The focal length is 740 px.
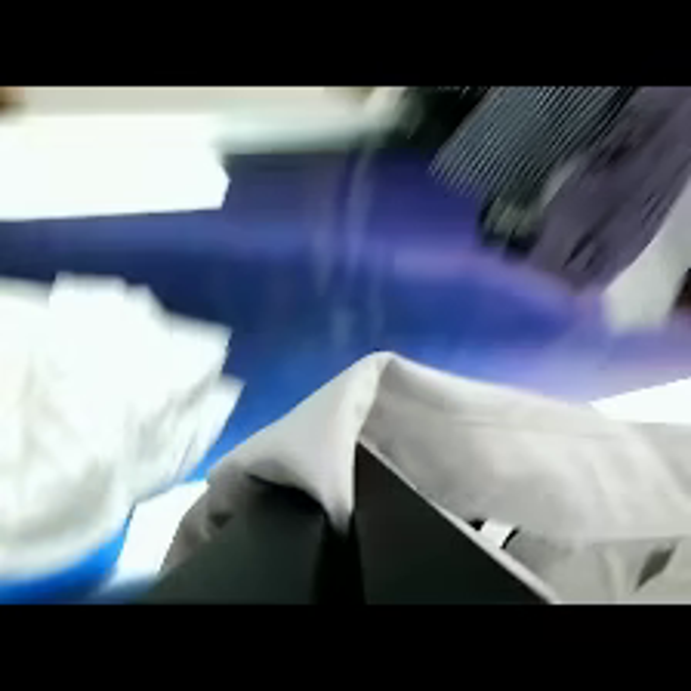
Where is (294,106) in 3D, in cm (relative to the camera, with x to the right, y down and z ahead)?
(-4.1, -36.9, 108.7)

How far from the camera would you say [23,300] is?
0.72 meters

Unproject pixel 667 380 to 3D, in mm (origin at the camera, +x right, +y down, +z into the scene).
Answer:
(442, 30, 948)

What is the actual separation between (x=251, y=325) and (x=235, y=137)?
0.33 meters

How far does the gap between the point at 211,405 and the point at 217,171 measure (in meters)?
0.37

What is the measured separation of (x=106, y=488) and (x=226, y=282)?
299 millimetres

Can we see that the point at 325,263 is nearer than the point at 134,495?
No

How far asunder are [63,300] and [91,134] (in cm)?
30.0

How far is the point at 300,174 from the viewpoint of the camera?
100.2cm

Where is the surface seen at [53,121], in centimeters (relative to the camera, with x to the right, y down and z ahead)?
(-33.9, -29.8, 93.5)

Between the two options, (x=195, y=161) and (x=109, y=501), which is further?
(x=195, y=161)

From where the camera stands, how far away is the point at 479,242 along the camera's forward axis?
1.02 meters

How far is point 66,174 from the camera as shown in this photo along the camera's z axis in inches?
34.89

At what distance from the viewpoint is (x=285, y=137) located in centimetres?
104.1

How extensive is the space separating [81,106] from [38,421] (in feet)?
1.60

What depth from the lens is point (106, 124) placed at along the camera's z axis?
37.84 inches

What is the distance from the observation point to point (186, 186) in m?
0.93

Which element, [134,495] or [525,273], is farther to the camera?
[525,273]

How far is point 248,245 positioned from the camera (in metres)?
0.90

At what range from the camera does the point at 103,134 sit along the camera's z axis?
0.95m

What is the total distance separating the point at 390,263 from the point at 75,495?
492 millimetres
